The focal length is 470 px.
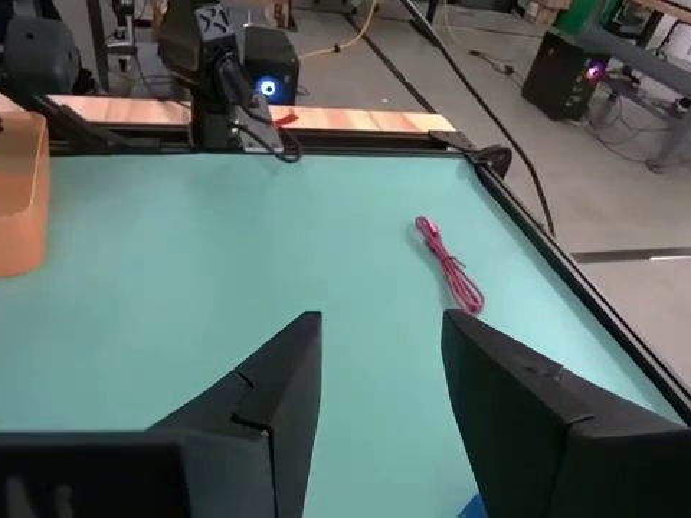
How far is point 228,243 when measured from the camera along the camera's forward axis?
47.0cm

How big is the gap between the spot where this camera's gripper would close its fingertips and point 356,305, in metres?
0.330

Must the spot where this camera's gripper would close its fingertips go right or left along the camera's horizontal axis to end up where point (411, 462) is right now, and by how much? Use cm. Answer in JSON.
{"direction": "right", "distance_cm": 3.6}

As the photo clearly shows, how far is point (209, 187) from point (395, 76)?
2.765 metres

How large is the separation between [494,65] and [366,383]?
3822mm

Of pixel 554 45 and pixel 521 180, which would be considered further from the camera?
pixel 554 45

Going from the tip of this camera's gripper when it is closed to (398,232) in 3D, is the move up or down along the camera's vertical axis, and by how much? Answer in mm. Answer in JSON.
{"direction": "up", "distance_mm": 48}

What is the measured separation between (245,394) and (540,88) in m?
3.510

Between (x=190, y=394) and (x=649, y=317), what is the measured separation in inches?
74.78

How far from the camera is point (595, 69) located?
9.503 ft

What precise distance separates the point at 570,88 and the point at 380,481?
3197 mm

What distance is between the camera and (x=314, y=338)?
9.0 centimetres

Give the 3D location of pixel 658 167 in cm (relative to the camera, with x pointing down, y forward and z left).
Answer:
(-54.8, 276.4, -187.6)

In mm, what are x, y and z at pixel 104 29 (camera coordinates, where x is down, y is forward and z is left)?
(-991, 1997, 1040)

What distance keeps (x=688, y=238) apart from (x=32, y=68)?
8.775 feet

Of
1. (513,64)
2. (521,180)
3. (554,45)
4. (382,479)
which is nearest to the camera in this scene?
(382,479)

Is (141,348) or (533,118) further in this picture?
(533,118)

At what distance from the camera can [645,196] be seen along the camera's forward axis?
2.474m

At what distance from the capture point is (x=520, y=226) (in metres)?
0.581

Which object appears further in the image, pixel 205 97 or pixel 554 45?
pixel 554 45

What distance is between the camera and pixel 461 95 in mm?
3056

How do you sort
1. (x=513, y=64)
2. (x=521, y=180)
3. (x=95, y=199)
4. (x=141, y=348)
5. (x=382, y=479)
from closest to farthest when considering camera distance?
(x=382, y=479)
(x=141, y=348)
(x=95, y=199)
(x=521, y=180)
(x=513, y=64)

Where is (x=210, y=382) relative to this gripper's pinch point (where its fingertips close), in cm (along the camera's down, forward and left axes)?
(7.6, 24.6, 11.3)

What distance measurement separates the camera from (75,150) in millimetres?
530

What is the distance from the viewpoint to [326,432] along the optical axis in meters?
0.341

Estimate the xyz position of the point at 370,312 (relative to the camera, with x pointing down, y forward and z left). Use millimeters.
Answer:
(50, 435, -23)

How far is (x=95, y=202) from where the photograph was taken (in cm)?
48.1
